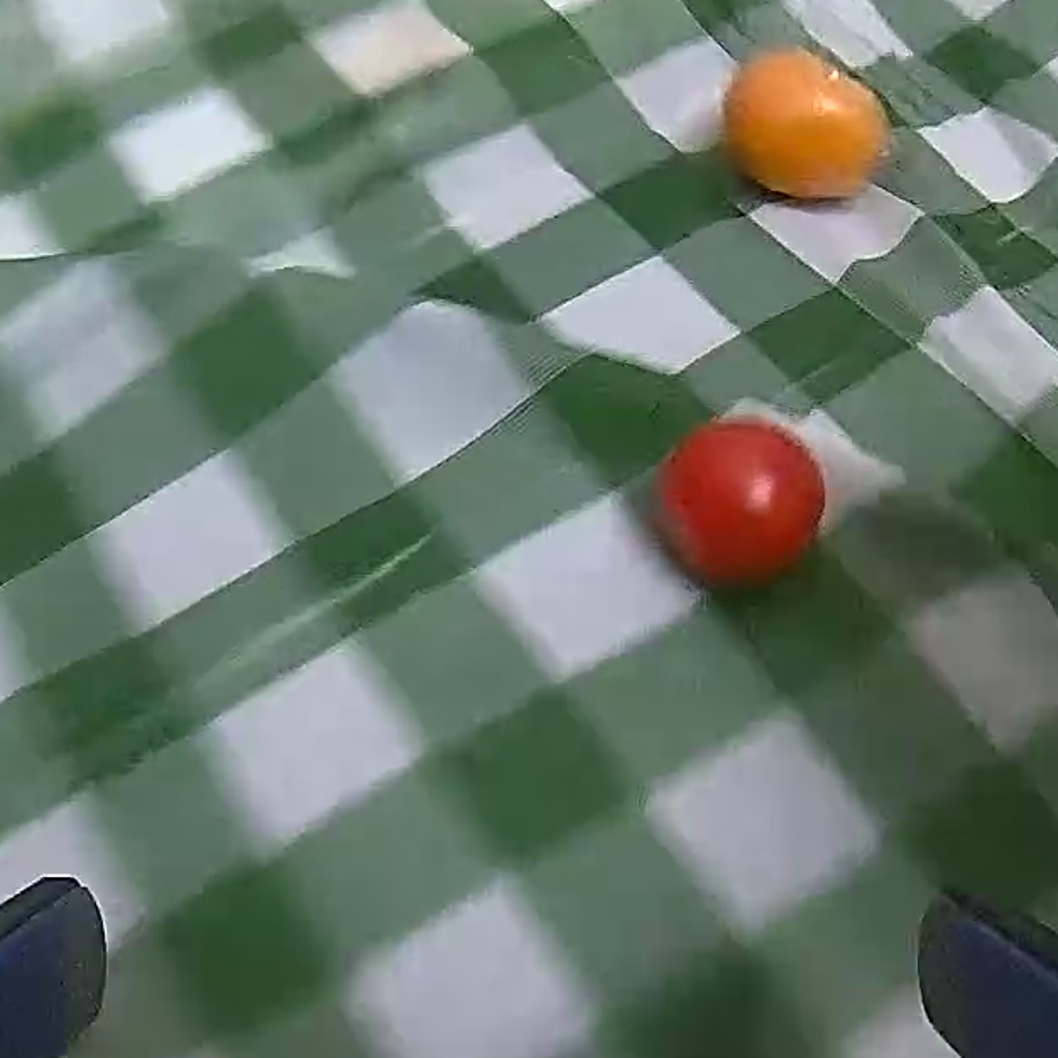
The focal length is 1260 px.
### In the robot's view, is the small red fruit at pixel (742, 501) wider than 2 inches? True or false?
false

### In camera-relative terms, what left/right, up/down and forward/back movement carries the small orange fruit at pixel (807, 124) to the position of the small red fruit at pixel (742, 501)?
left 1.1 inches; down 3.6 inches; back 2.1 inches

